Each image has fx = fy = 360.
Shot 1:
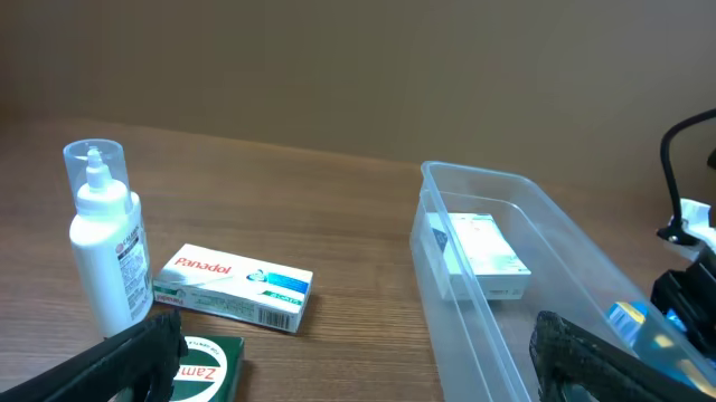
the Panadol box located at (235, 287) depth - 28.7 centimeters.
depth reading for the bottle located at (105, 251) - 22.2 centimeters.
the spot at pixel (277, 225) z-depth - 41.5 centimeters.
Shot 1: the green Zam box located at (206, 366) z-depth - 22.8 centimeters.
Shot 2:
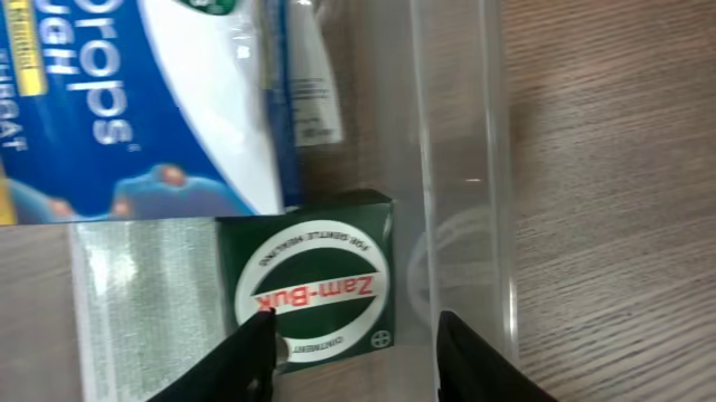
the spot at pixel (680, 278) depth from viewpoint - 20.2 centimeters.
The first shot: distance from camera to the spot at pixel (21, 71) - 51.6 centimeters.
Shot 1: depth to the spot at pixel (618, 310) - 27.3 centimeters.
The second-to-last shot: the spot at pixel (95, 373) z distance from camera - 6.6 centimeters.
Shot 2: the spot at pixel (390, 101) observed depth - 17.3 centimeters.
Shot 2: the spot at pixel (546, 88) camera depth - 18.5 centimeters.
